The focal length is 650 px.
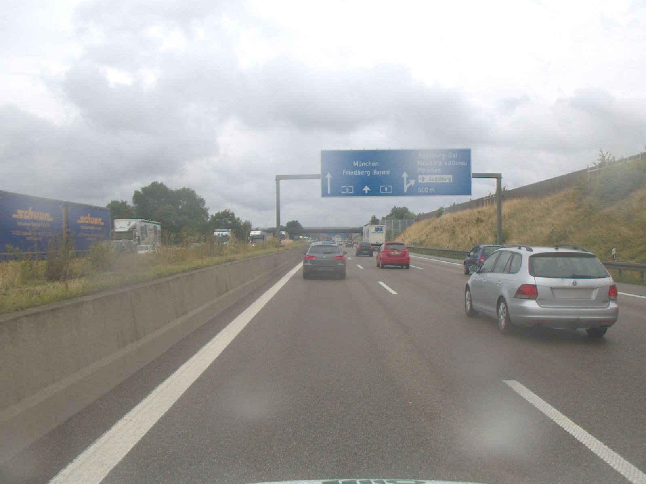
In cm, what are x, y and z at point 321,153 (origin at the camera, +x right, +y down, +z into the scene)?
(-16, -785, 6100)

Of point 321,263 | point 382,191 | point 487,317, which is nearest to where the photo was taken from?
point 487,317

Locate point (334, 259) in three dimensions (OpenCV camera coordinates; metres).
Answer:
(0.42, 0.62, 24.33)

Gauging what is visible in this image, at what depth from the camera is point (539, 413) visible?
6.05m

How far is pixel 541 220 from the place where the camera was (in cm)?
6107

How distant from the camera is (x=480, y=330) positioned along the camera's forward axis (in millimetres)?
11462

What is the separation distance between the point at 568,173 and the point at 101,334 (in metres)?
67.8

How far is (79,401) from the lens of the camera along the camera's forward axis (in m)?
5.70

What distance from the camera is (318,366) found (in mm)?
8140

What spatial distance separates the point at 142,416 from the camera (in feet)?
18.9

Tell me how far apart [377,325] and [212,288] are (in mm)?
3435

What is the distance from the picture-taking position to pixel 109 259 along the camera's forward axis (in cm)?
1239

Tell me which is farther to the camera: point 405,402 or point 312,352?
point 312,352

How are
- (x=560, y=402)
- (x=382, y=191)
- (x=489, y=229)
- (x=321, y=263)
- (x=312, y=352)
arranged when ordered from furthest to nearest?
1. (x=489, y=229)
2. (x=382, y=191)
3. (x=321, y=263)
4. (x=312, y=352)
5. (x=560, y=402)

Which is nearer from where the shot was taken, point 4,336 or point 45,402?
point 4,336

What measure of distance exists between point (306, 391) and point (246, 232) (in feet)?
96.5

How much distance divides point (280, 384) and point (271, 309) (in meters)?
7.31

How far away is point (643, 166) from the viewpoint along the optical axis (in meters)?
47.6

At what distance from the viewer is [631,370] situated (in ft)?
26.1

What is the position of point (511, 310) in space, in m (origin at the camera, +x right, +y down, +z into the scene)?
(3.04, 1.05, 10.41)

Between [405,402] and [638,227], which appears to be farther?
[638,227]

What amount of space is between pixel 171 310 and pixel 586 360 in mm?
5843

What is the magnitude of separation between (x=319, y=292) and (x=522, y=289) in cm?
979
